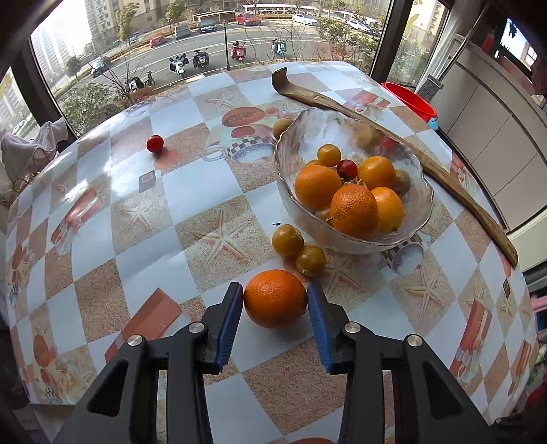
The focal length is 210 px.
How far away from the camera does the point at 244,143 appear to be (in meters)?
0.205

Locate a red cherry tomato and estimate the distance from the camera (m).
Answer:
[155, 143], 0.189 m

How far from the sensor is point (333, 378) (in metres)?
0.121

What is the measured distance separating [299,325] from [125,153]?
0.880 ft

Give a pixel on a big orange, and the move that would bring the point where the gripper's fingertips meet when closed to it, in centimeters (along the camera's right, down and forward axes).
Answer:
(275, 298), offset (0.0, 0.0, -2.0)

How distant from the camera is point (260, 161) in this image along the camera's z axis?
0.639 ft

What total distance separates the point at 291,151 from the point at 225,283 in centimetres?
11.6

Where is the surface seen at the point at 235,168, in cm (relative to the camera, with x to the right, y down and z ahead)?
(-3.8, -6.2, 19.0)

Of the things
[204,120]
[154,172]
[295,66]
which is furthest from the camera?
[295,66]

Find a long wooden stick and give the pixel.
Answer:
(393, 137)

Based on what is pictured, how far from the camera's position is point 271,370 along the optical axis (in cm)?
12.4

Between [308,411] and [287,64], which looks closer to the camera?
[308,411]

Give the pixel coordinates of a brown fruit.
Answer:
(281, 125)

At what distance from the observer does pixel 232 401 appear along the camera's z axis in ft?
0.367

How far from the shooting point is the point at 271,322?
0.114 meters

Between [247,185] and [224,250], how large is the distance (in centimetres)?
6.3

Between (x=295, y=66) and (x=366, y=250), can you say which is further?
(x=295, y=66)

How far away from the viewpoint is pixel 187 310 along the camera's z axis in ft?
0.452

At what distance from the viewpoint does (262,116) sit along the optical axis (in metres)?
0.227

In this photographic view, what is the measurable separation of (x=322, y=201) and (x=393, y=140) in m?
0.095

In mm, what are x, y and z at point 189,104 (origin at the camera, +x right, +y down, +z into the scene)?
(-117, -176, 231)
